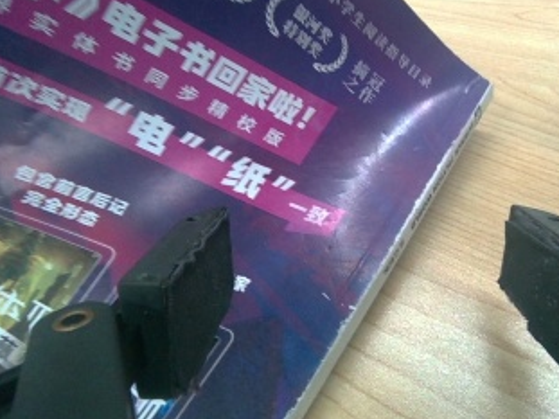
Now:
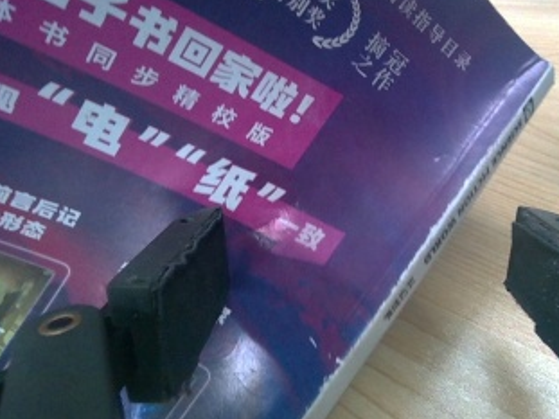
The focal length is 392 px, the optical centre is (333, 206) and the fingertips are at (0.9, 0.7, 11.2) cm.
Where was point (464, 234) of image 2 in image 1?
[444, 198]
